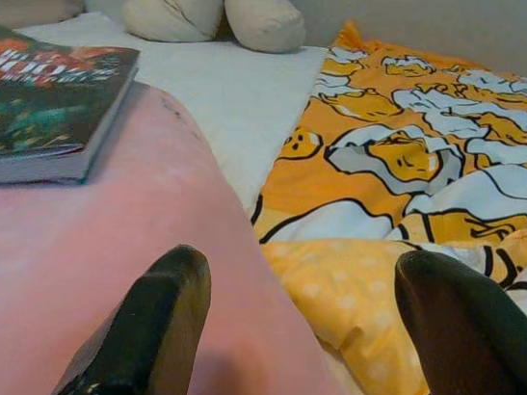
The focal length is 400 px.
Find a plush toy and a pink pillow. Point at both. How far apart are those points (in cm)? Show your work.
Plush toy: at (264, 24), depth: about 94.5 cm
Pink pillow: at (276, 394), depth: about 16.7 cm
Offset in the image plane: about 56.1 cm
Depth offset = 94.5 - 16.7 = 77.8 cm
Straight-line distance = sqrt(offset in the image plane^2 + depth offset^2) = sqrt(56.1^2 + 77.8^2) = 95.9 cm
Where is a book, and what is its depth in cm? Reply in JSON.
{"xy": [43, 101], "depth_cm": 23.2}
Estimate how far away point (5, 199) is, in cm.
19.4
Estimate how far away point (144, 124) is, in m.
0.268
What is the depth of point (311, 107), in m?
0.638
